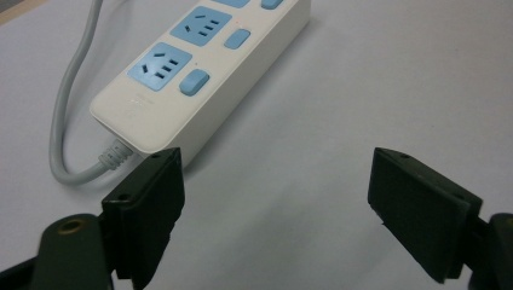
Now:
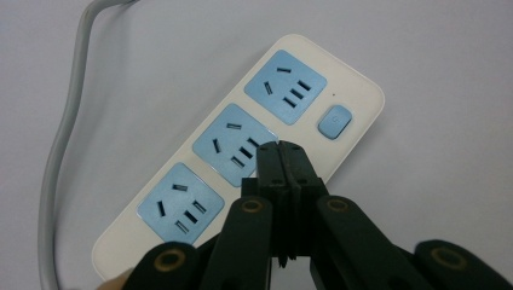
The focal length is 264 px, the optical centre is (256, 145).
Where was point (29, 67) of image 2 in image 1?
[60, 39]
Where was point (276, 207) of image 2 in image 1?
on the gripper
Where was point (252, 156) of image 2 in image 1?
[212, 28]
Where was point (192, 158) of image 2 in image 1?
[170, 38]
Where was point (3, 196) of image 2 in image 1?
[30, 115]
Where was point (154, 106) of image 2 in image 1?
[148, 43]
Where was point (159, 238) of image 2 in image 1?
[142, 85]
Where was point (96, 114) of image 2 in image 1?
[105, 55]
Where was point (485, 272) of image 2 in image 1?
on the gripper
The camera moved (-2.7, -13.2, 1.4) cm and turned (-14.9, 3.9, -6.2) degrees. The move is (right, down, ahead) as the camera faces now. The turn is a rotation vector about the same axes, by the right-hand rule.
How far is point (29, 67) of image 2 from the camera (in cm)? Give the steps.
Same point in image 1: (60, 39)
Lens distortion: small
Corrected for the turn = (60, 39) rotated by (14.9, -3.9, 6.2) degrees = (11, -91)
Shift in y = -91 - 67 = -158 px
Pixels from centre = -91 - 145 = -236 px
Depth = (focal length × move down - pixels from centre × move ahead) / shift = (264 × (-13.2) - (-236) × 1.4) / (-158) = (-3484.8 - (-330.4)) / (-158) = -3154.4 / (-158) = 20.0 cm
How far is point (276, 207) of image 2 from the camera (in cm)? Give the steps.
Same point in image 1: it moves with the camera, so can't triangulate
Estimated depth ≈ 7.8 cm
